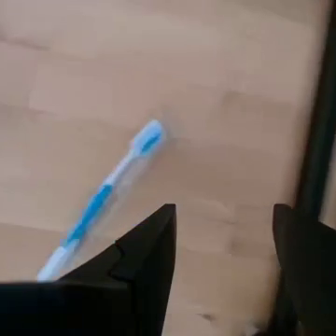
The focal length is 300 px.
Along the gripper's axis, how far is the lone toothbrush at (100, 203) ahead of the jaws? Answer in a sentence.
The forward distance from the fingertips along the tool axis to the lone toothbrush at (100, 203) is 4.9 in.
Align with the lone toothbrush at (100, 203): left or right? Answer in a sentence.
To line up with the lone toothbrush at (100, 203), the gripper must shift left.
